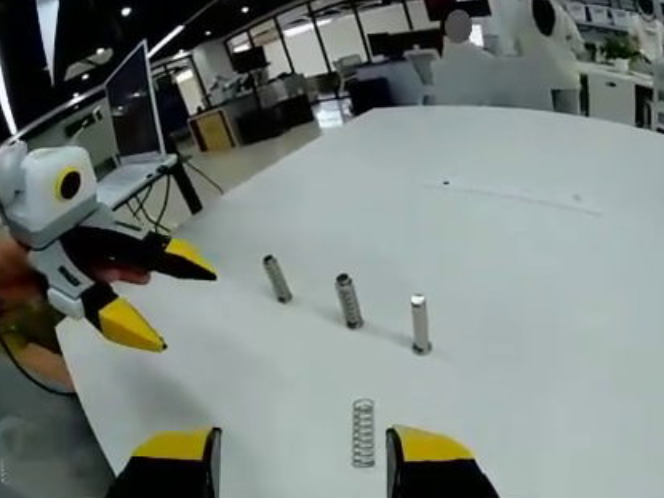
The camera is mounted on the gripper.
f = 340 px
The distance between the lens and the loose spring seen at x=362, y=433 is 0.225 metres.
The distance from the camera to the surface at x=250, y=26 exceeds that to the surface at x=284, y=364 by 4.826 metres.
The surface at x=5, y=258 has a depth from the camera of 0.183 metres.
